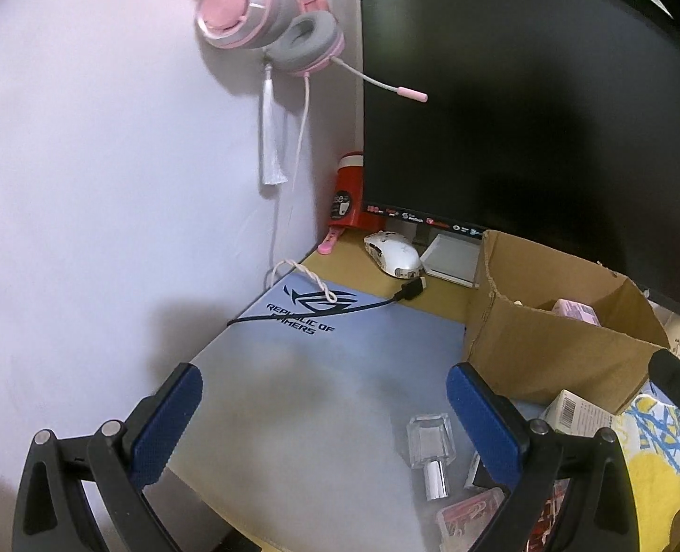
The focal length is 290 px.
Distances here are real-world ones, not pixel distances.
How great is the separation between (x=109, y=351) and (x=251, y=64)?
1.161 ft

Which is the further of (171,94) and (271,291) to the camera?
(271,291)

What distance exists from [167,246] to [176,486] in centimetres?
22.8

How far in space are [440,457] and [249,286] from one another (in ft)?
1.026

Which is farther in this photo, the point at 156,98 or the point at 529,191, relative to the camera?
the point at 529,191

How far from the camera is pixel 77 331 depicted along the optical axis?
0.569 ft

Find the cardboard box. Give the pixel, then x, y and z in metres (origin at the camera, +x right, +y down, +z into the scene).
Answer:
(550, 349), at (0.174, 0.058, 0.187)

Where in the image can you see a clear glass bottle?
(430,448)

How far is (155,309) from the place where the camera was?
0.254 meters

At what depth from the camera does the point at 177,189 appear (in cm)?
24.6

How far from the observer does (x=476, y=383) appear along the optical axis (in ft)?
0.282

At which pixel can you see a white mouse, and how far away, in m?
(392, 254), 0.412 m

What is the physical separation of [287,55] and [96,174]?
0.234m

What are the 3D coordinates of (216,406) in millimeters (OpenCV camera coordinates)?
(-112, 119, 229)

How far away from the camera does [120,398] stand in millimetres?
222

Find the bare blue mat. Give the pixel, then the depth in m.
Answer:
(309,376), 0.265 m

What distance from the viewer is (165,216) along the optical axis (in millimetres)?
243

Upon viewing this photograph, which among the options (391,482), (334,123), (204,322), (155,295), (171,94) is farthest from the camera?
(334,123)

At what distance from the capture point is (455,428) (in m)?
0.217

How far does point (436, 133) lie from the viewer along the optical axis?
280 mm

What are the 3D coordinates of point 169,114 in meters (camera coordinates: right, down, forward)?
(-0.157, -0.153, 0.207)
